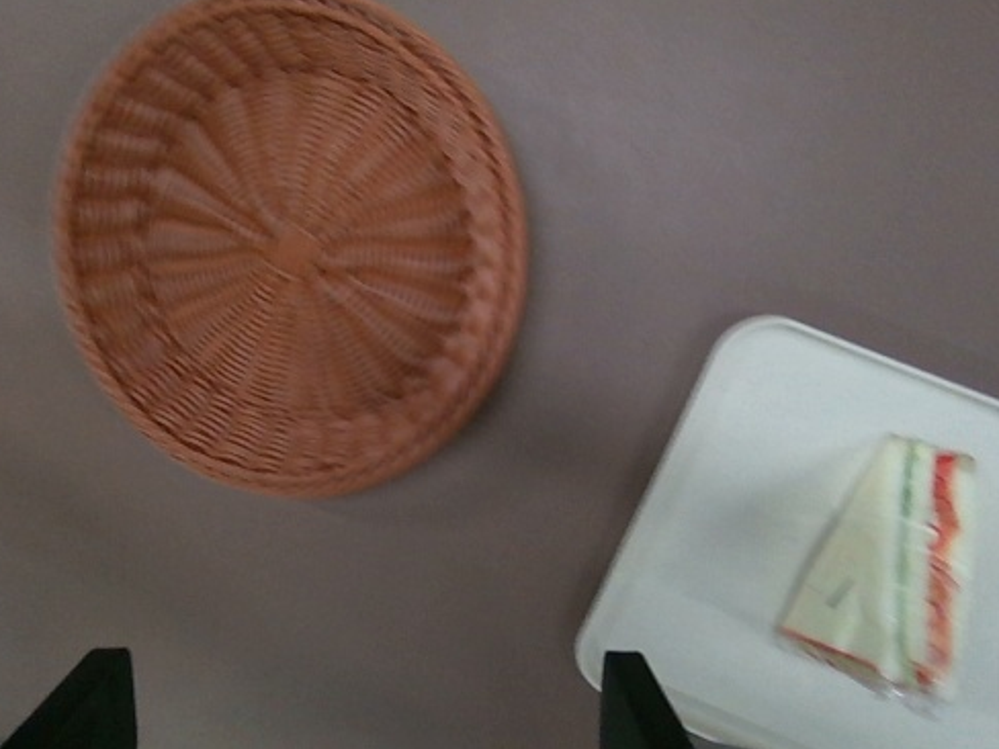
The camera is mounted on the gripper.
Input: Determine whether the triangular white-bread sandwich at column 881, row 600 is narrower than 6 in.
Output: yes
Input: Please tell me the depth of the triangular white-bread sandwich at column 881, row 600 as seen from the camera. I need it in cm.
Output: about 41.0 cm
